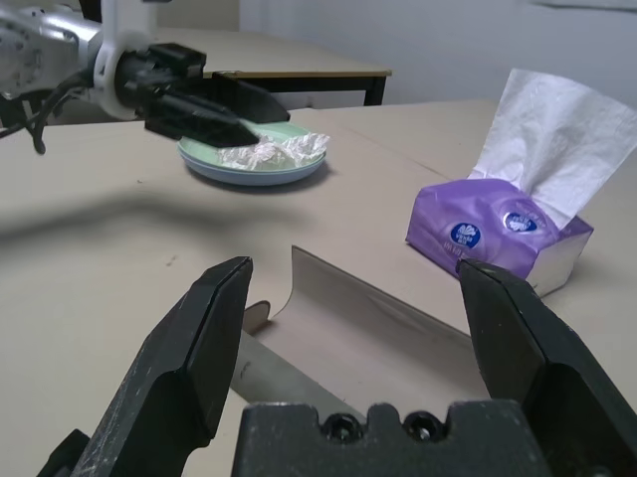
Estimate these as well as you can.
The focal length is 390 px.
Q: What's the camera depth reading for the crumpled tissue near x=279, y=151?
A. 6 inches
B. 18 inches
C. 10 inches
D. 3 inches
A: B
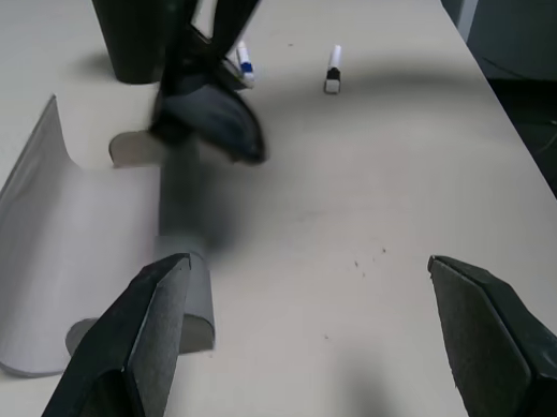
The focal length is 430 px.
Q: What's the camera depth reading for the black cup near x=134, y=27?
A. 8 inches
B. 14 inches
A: B
